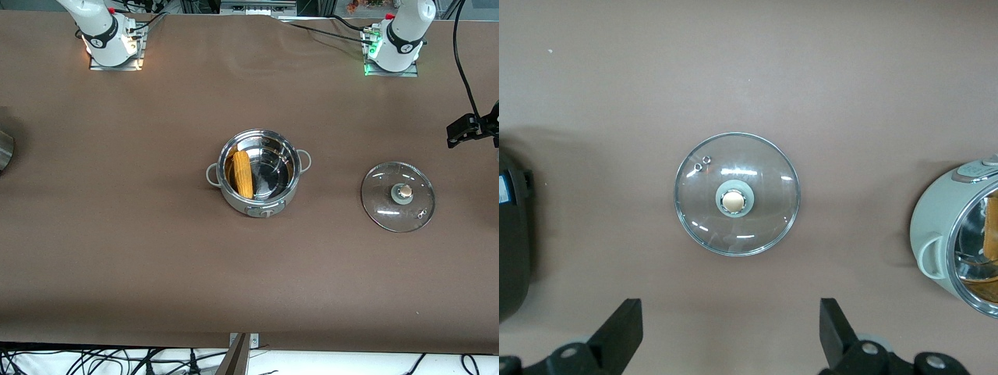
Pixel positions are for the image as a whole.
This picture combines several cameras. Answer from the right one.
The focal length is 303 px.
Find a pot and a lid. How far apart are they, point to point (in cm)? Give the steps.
Pot: at (959, 246), depth ≈ 49.7 cm
Lid: at (737, 194), depth ≈ 53.5 cm
Gap across the image ≈ 38.0 cm
Depth gap = 53.5 − 49.7 = 3.8 cm
Distance = √(gap across the image² + depth gap²) = √(38.0² + 3.8²) = 38.2 cm
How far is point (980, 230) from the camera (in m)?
0.499
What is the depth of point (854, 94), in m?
0.546
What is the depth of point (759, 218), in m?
0.588
